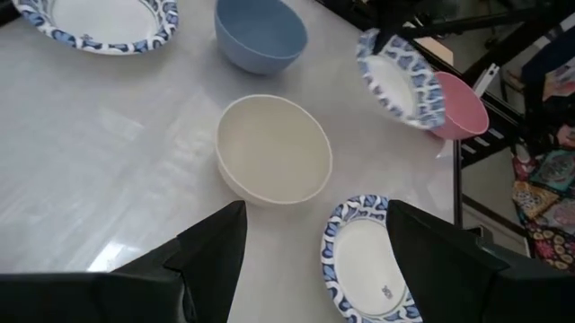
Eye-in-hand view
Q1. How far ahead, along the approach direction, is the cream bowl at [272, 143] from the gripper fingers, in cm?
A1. 33.2cm

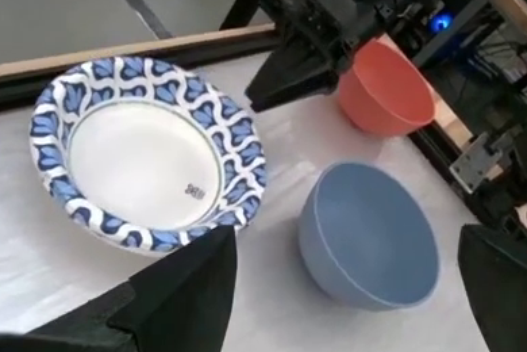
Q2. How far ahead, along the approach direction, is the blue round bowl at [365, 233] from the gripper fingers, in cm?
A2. 33.8cm

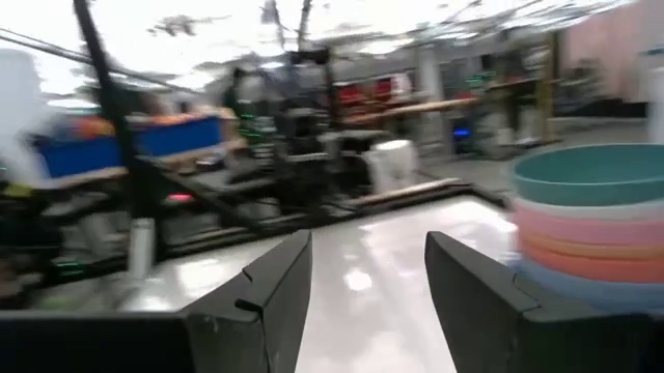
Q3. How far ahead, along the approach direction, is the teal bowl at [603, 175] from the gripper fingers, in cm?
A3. 24.0cm

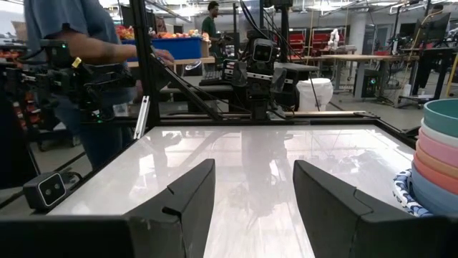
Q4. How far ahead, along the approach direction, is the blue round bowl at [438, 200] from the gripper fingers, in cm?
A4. 13.0cm

